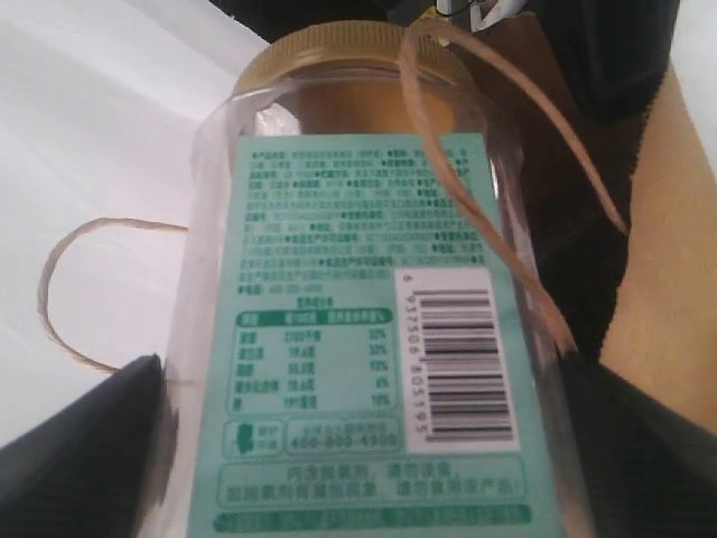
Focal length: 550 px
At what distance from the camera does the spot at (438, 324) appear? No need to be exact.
Seen from the camera, the spot at (438, 324) lies at a depth of 10 cm.
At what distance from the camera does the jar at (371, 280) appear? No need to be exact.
Seen from the camera, the jar at (371, 280) lies at a depth of 10 cm.
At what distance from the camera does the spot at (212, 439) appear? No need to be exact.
Seen from the camera, the spot at (212, 439) lies at a depth of 9 cm.
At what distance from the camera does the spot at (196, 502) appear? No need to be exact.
Seen from the camera, the spot at (196, 502) lies at a depth of 9 cm.
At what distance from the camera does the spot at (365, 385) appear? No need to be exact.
Seen from the camera, the spot at (365, 385) lies at a depth of 10 cm.
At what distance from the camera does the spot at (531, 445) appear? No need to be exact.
Seen from the camera, the spot at (531, 445) lies at a depth of 9 cm.
